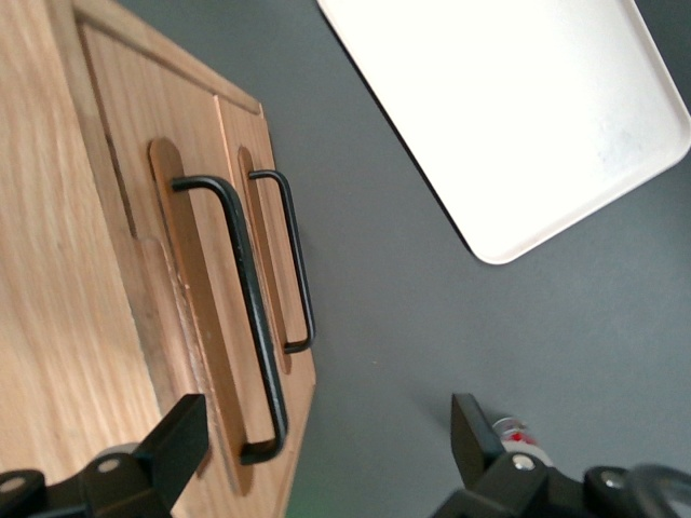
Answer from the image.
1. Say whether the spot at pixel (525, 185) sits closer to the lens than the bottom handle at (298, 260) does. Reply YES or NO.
NO
